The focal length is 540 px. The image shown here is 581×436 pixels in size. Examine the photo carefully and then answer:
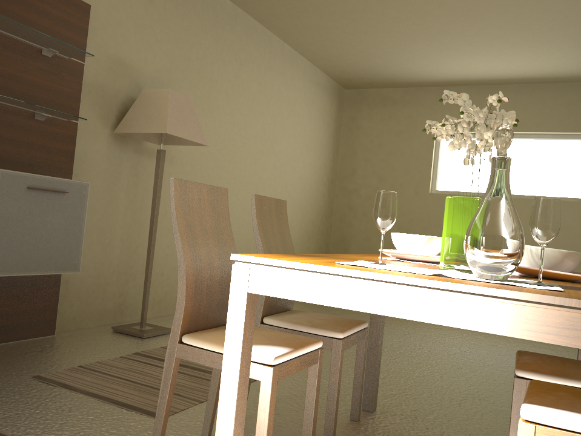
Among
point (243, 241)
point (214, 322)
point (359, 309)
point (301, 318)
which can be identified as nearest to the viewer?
point (359, 309)

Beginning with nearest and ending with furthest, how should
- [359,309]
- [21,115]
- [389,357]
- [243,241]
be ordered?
[359,309]
[21,115]
[389,357]
[243,241]

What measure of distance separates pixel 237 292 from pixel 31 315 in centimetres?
247

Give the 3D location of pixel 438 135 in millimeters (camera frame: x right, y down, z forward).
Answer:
(549, -306, 1987)

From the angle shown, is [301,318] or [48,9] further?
[48,9]

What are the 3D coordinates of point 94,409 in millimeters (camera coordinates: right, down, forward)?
(-862, 842, 2367)

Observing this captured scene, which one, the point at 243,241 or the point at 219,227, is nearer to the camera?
the point at 219,227

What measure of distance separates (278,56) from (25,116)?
341 centimetres

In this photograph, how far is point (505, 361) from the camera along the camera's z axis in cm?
425

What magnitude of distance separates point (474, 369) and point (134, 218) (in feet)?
9.18

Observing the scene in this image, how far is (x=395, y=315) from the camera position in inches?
51.9

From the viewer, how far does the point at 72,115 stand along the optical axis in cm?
328

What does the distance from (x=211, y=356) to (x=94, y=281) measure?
242 cm

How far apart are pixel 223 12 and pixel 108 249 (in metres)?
2.54

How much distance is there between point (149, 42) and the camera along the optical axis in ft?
13.9

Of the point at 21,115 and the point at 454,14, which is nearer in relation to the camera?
the point at 21,115

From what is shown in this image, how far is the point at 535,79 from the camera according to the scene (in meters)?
6.63

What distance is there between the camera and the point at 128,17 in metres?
4.02

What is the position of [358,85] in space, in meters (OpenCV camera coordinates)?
(0.97, -1.89, 7.64)

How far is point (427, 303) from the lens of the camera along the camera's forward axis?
129 cm

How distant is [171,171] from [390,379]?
249 centimetres

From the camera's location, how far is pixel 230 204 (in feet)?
17.9

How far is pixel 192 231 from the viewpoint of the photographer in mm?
1979
